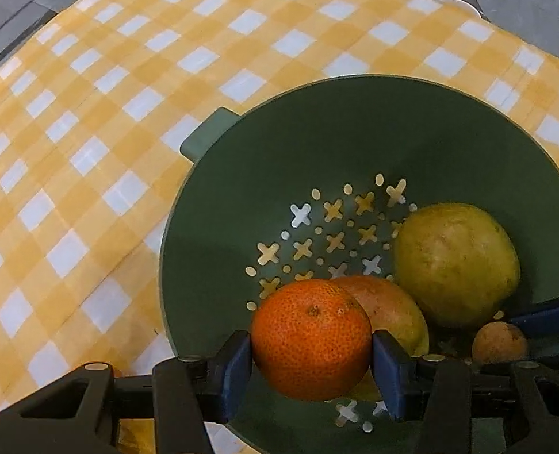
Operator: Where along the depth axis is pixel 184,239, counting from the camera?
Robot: 7.8 inches
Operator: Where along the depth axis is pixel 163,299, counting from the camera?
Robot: 6.9 inches
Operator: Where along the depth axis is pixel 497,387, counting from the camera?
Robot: 3.5 inches
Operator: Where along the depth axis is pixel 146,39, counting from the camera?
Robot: 14.8 inches
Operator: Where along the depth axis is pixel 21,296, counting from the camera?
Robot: 10.8 inches
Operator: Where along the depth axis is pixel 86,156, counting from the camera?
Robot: 12.7 inches
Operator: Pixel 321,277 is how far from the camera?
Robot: 10.0 inches
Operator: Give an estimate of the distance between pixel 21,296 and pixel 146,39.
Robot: 10.2 inches
